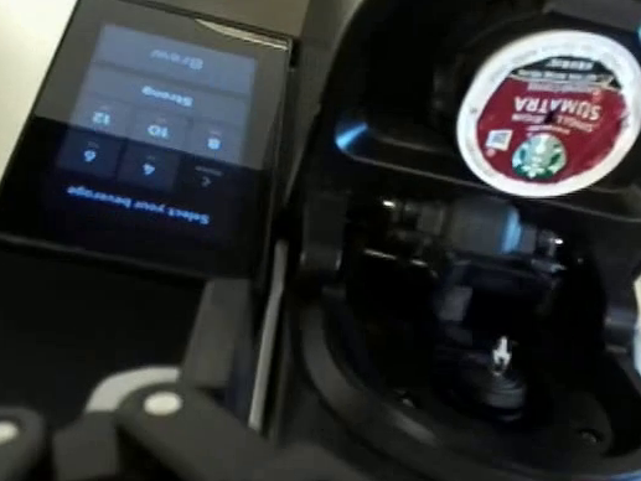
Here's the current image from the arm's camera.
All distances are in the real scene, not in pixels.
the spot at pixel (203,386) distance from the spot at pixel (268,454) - 2.8 cm
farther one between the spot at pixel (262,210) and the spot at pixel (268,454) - The spot at pixel (262,210)
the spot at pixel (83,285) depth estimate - 26.1 cm
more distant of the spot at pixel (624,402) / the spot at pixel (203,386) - The spot at pixel (624,402)
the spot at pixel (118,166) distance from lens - 27.7 cm
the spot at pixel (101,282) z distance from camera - 26.0 cm
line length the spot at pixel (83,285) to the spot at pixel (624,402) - 15.3 cm
